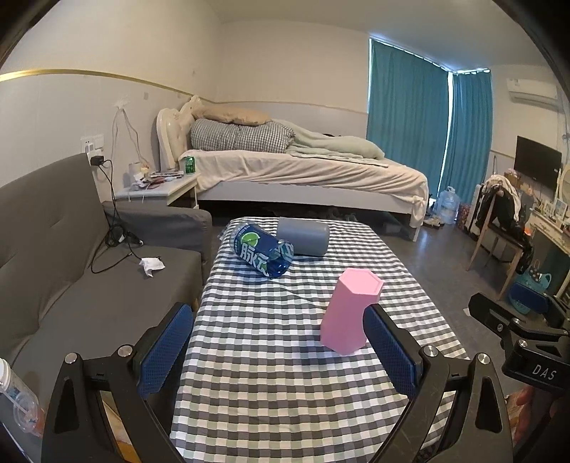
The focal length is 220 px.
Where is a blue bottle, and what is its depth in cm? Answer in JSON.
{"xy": [262, 251], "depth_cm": 35.2}
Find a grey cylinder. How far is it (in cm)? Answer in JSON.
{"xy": [303, 235], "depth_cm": 41.9}
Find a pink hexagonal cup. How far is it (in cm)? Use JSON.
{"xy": [351, 312], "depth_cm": 21.8}
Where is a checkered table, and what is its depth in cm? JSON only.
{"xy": [270, 373], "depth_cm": 21.7}
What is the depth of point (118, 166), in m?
0.968
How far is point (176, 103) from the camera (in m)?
1.475
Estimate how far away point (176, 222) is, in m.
0.802
